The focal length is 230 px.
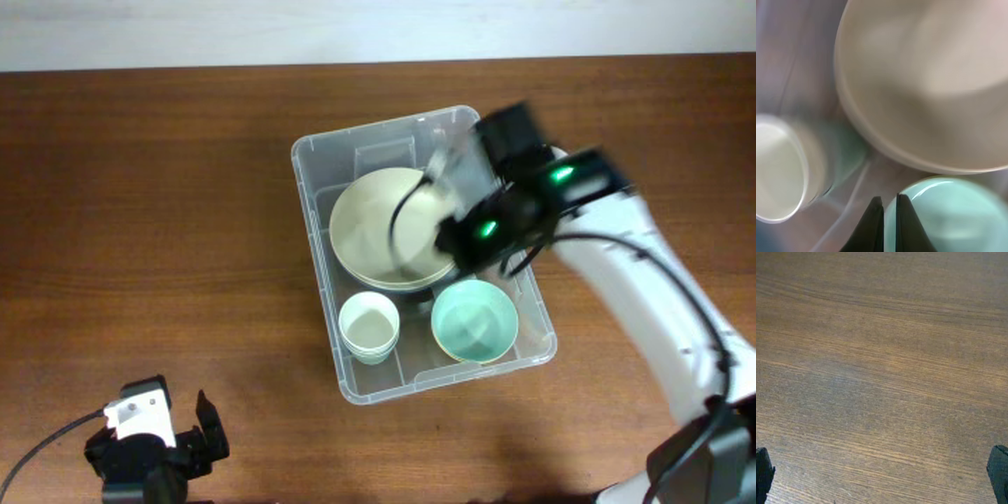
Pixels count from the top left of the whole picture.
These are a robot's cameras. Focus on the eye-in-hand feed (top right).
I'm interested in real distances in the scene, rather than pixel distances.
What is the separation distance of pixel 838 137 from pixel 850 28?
0.472 feet

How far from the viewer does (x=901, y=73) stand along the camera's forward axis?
22.6 centimetres

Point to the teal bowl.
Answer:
(956, 217)

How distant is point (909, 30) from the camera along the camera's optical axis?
0.752 feet

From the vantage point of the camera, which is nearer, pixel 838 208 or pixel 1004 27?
pixel 1004 27

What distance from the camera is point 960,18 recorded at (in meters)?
0.221

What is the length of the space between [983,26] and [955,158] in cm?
13.0

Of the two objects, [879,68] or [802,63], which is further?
[802,63]

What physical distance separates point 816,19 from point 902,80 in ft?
0.536

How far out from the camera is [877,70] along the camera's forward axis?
215 mm

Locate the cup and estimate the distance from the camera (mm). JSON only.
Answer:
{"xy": [768, 168], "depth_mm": 187}

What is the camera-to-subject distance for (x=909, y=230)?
6.6cm

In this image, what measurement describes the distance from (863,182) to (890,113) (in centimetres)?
12.5

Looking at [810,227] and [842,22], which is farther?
[810,227]

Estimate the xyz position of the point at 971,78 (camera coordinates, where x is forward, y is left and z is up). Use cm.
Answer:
(21.7, -8.6, 4.6)

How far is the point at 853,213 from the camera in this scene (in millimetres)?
301

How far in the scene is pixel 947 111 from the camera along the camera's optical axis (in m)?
0.217

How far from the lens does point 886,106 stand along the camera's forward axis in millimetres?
206

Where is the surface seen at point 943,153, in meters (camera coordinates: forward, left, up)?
(0.189, -0.051, -0.022)
